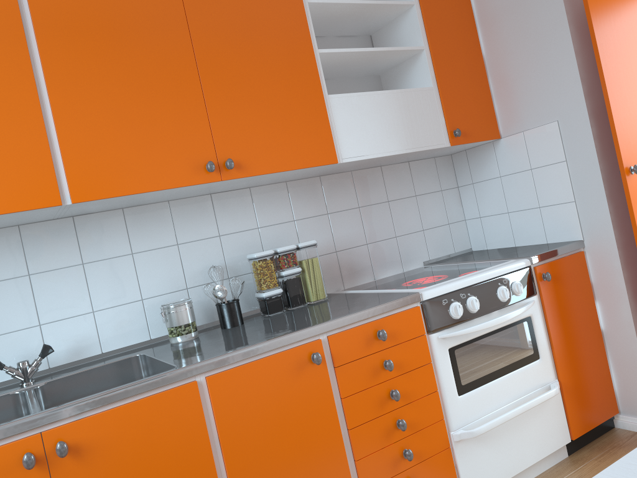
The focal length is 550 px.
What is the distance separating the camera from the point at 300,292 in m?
2.29

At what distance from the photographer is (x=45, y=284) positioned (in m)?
2.02

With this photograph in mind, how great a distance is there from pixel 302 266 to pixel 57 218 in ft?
3.19

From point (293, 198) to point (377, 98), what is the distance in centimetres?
58

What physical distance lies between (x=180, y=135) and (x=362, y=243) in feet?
3.70

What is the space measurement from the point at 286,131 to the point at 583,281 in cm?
148

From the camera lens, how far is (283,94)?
2.17 metres

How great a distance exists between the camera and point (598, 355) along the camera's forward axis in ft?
8.03

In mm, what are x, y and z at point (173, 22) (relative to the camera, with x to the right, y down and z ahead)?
(-464, -759, 1986)

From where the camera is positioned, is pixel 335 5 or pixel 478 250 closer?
pixel 335 5

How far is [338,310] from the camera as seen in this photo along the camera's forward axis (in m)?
1.99

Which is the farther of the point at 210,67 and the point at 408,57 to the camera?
the point at 408,57

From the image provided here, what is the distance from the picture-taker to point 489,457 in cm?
208

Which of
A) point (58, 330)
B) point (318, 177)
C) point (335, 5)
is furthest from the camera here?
point (318, 177)

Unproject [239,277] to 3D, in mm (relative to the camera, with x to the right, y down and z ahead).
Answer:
(-270, 193, 2391)

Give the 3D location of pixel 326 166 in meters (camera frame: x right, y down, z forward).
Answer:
(0.10, -0.28, 2.29)

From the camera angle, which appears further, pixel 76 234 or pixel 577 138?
pixel 577 138

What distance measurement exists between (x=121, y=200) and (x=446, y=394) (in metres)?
1.36

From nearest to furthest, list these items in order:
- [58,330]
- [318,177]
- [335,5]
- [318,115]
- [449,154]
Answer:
[58,330]
[318,115]
[335,5]
[318,177]
[449,154]

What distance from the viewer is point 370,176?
2.78 meters

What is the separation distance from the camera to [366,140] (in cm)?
236

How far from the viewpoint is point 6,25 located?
172 centimetres

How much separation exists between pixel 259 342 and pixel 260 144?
79 cm
